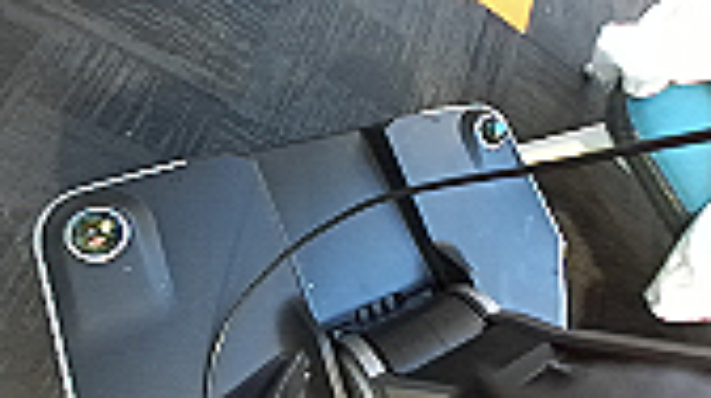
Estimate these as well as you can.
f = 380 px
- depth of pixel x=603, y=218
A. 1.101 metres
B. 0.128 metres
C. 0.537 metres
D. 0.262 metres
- A. 1.101 metres
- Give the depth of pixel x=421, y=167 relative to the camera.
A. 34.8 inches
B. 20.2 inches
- B. 20.2 inches
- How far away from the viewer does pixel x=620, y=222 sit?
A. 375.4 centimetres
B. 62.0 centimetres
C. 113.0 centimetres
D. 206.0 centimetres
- C. 113.0 centimetres
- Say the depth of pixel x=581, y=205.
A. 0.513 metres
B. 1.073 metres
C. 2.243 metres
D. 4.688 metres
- B. 1.073 metres
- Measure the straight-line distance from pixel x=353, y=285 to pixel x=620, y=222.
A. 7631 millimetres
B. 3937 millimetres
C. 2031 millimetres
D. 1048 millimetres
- D. 1048 millimetres
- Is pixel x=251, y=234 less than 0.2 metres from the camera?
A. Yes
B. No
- B. No
